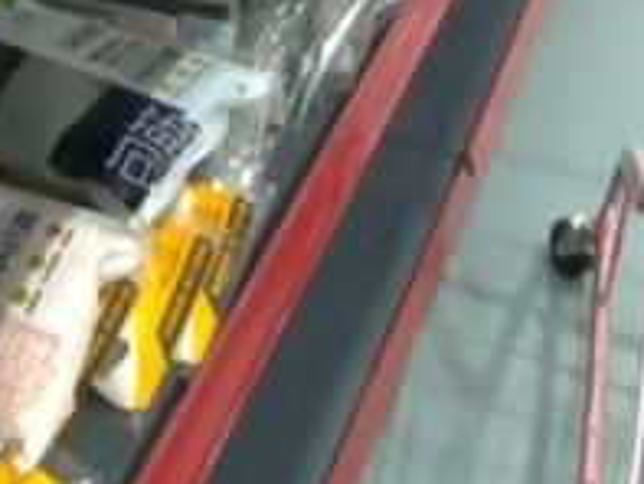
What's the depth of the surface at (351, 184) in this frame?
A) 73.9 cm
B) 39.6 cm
A
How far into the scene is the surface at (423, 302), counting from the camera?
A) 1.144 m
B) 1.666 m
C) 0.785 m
A
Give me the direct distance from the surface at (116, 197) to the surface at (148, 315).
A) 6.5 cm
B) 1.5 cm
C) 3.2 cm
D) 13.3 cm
A
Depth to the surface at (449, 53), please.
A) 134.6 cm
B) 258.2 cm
A
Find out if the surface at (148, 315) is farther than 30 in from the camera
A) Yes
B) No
B
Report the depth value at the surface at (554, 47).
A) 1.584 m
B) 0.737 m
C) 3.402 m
A
